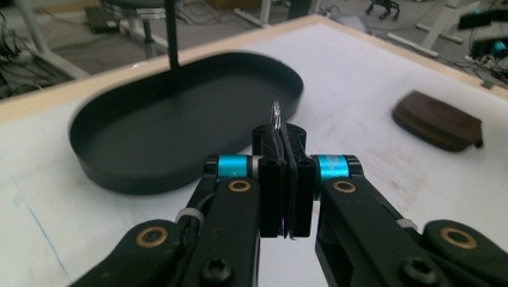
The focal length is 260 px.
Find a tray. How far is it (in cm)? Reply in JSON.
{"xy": [149, 133], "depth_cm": 29.2}
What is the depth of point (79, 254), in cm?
19.3
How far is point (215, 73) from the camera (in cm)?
39.4
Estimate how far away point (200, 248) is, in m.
0.053
